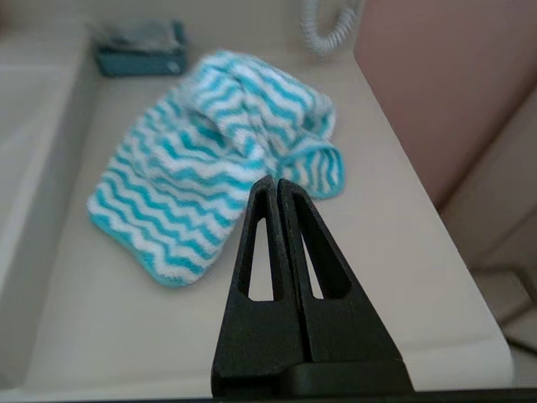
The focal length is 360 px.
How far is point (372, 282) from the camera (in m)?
0.318
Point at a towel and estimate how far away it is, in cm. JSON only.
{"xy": [238, 127], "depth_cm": 28.4}
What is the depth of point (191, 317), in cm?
29.1
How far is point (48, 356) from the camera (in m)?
0.269
